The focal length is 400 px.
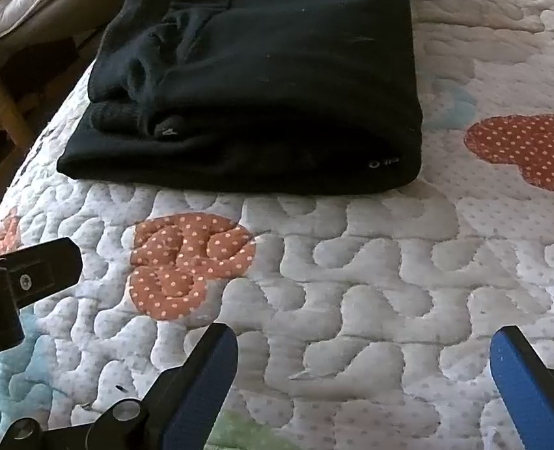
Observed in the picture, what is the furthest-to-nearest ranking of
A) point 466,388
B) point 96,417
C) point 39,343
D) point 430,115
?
point 430,115
point 39,343
point 96,417
point 466,388

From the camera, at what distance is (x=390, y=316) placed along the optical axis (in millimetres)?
137

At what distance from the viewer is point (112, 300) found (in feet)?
0.542

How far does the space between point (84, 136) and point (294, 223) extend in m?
0.128

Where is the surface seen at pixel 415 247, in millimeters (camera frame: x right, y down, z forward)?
(54, 9, 152)

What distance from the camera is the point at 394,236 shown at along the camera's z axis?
0.514 feet

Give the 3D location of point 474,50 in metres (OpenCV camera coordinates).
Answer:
(0.122, -0.114, 0.217)

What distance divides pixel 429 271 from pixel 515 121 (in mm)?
103

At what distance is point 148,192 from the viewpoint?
197mm

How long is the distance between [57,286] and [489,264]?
0.166 meters

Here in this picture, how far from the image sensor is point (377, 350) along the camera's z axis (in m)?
0.130

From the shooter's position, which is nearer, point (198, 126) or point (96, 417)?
point (96, 417)

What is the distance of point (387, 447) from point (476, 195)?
11.1 cm

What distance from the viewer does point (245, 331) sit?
14.6cm

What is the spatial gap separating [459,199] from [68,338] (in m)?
0.185

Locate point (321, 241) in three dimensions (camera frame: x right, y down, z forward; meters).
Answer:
(0.018, 0.007, 0.163)

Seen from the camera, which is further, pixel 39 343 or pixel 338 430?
pixel 39 343

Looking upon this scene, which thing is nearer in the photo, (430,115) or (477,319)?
(477,319)

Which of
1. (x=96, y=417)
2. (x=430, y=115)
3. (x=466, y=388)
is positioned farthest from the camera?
(x=430, y=115)

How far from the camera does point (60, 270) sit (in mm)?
137

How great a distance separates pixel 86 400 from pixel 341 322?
0.358ft

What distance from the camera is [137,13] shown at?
0.207 m

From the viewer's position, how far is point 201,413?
87 mm
